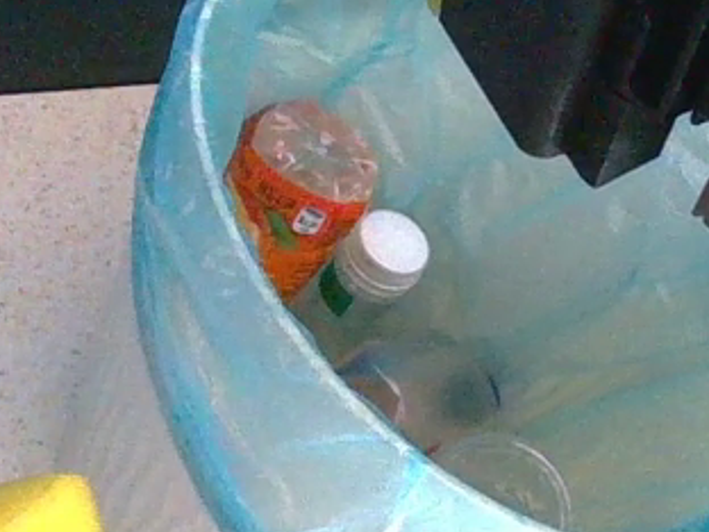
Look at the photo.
Q1. Depth reading at the spot at pixel x=421, y=308?
(A) 92.6 cm (B) 45.9 cm
A1. (B) 45.9 cm

Q2. Depth of the spot at pixel x=526, y=364 from the viewer?
(A) 67.4 cm (B) 44.8 cm
A2. (B) 44.8 cm

Q3. How far away from the viewer does the spot at pixel x=696, y=44 sit?
(A) 28.9 cm (B) 13.2 cm
A3. (B) 13.2 cm

Q4. Do you think the spot at pixel x=48, y=360 or the spot at pixel x=601, y=30 is closer to the camera?
(A) the spot at pixel x=48, y=360 (B) the spot at pixel x=601, y=30
A4. (B) the spot at pixel x=601, y=30

Q5. Find the depth of the spot at pixel x=185, y=344.
(A) 24.1 cm (B) 13.5 cm (C) 7.6 cm
A5. (A) 24.1 cm

Q6. So is the spot at pixel x=701, y=151 further from the camera than 80 cm, would you say?
(A) No (B) Yes
A6. (A) No

